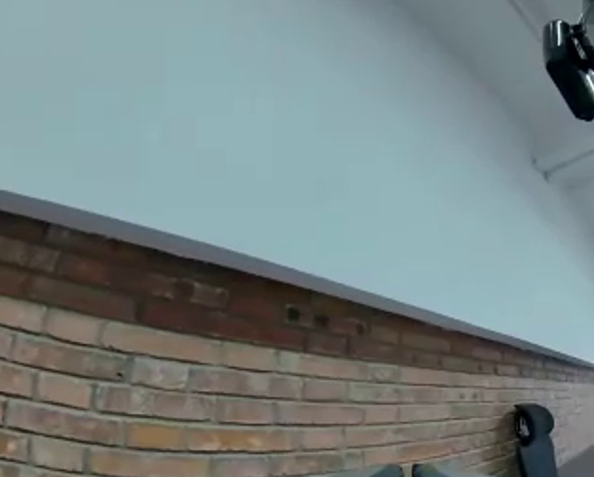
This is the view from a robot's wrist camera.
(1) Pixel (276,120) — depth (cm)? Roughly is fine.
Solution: About 75 cm.
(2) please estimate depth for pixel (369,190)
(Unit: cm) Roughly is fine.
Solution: About 78 cm.
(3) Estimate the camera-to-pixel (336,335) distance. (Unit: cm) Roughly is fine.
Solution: About 73 cm.
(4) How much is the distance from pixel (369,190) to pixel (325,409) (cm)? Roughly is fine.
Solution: About 58 cm.
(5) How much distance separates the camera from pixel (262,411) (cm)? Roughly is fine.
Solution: About 59 cm.
